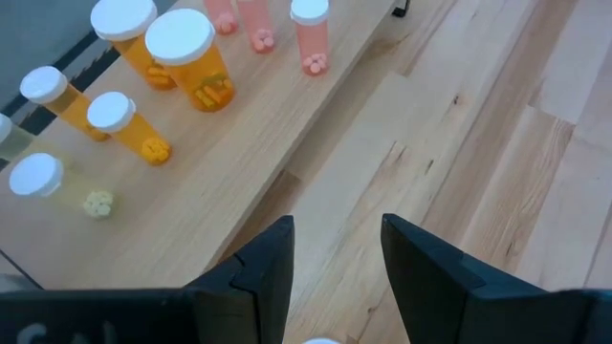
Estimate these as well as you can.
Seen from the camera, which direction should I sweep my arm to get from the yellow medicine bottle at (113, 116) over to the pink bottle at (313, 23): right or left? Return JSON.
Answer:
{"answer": "right"}
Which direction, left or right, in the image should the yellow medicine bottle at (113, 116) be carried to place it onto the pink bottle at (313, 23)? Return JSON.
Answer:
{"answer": "right"}
